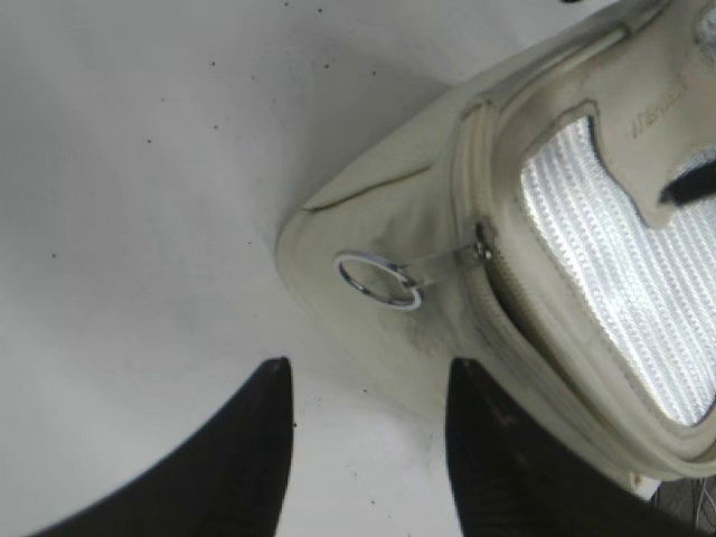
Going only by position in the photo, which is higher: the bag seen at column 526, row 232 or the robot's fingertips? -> the bag seen at column 526, row 232
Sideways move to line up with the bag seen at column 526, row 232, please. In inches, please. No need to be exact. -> 2 inches right
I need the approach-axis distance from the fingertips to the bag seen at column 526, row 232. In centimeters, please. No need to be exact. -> 5 centimeters
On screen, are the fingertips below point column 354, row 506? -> no
